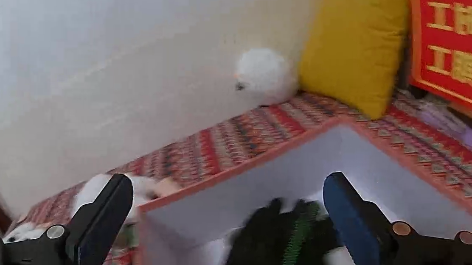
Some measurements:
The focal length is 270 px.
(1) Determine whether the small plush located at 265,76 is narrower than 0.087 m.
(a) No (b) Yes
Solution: a
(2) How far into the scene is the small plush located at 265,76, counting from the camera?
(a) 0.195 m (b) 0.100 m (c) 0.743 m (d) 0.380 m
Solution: c
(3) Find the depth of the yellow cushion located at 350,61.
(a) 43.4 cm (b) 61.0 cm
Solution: b
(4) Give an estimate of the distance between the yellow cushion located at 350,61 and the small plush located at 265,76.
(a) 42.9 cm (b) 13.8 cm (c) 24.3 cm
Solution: c
